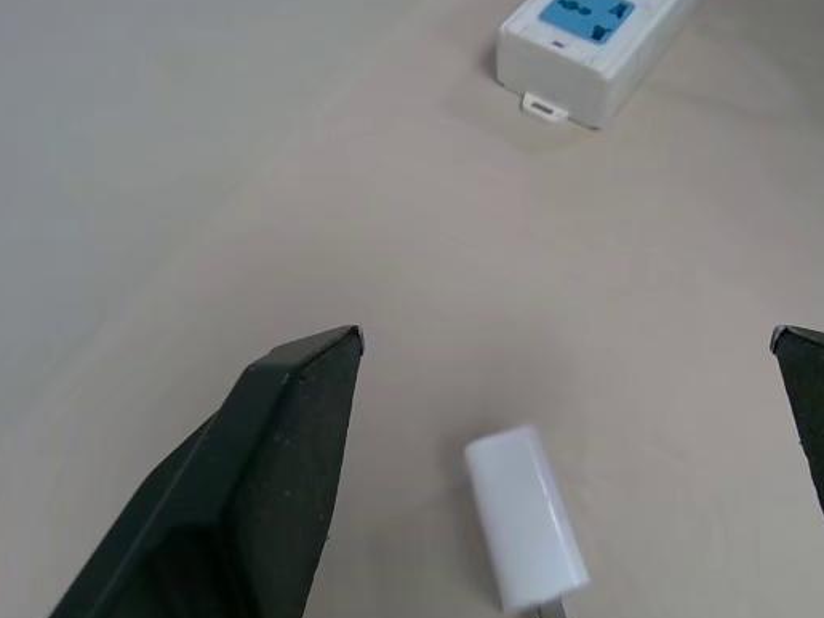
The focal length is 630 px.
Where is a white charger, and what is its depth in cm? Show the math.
Location: (527, 521)
Edges: (491, 560), (575, 537)
Size in the image = sqrt((575 - 491)**2 + (560 - 537)**2) = 87 px
Actual size ~ 2.4 cm
Distance from the camera = focal length * actual size / size in the image = 630 * 2.4 / 87 = 17.4 cm
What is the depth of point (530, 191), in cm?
27.7
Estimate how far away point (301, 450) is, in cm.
7.5
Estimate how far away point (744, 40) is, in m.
0.326
